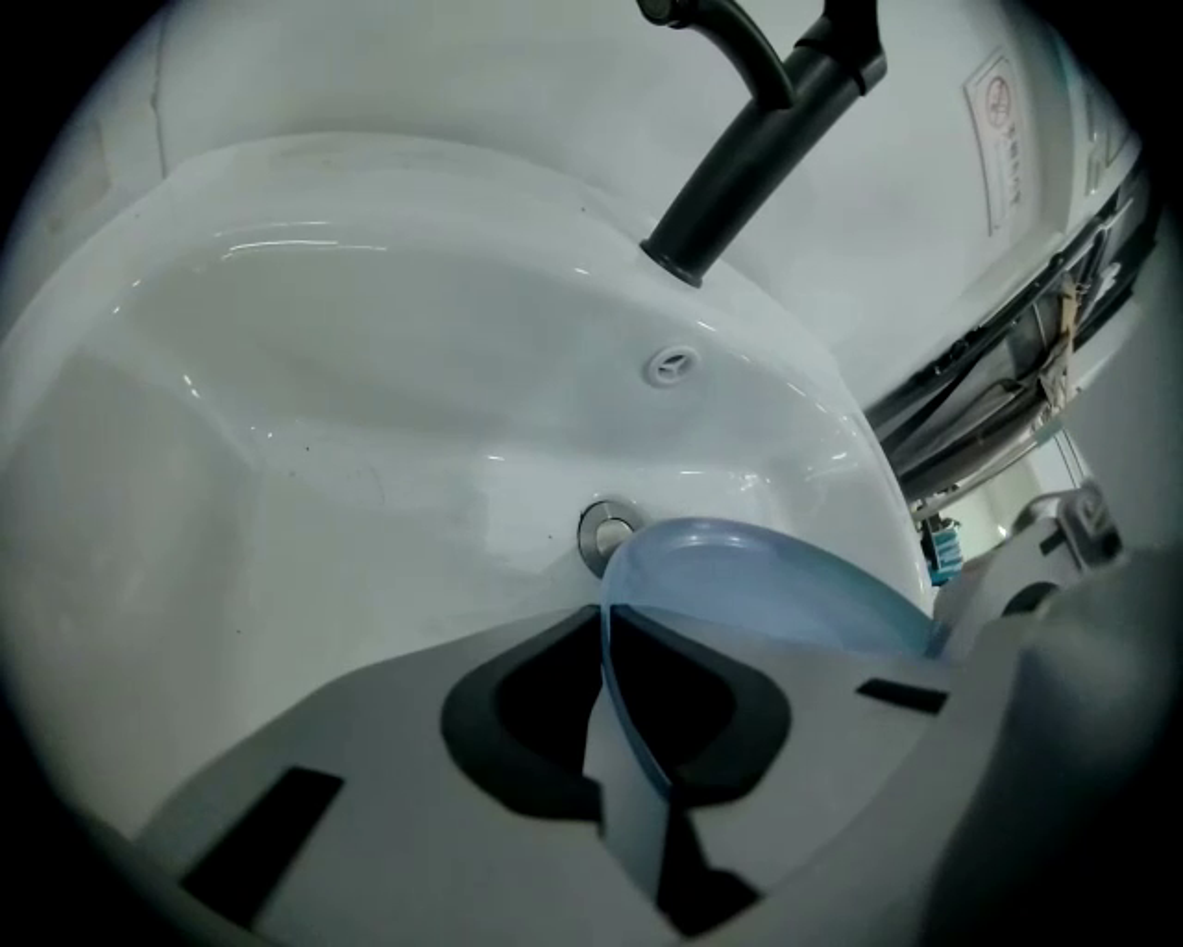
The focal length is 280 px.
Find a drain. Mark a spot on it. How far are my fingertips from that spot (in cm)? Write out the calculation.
Where the fingertips would meet: at (612, 600), depth ≈ 11.0 cm
Drain: at (605, 524), depth ≈ 19.5 cm
Forward = object depth - fingertip depth = 19.5 - 11.0 = 8.5 cm
Right of the fingertips ≈ 0.0 cm
Down from the fingertips ≈ -1.6 cm
Straight-line distance = √(forward² + right² + down²) = √(8.5² + 0.0² + (-1.6)²) = 8.6 cm
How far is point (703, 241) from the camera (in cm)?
12.8
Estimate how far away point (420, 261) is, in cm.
8.4
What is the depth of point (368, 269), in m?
0.08
